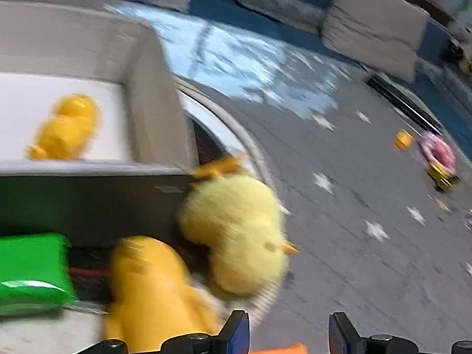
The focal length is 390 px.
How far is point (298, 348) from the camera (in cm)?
21.4
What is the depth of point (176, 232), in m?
0.261
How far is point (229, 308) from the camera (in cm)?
24.1
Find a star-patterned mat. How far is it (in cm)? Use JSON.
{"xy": [366, 182], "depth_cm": 41.9}
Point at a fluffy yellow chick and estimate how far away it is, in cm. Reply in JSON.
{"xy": [237, 232], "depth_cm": 23.6}
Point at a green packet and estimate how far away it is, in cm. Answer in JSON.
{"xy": [15, 275], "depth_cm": 15.7}
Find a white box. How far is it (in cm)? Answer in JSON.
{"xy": [139, 66], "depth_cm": 30.2}
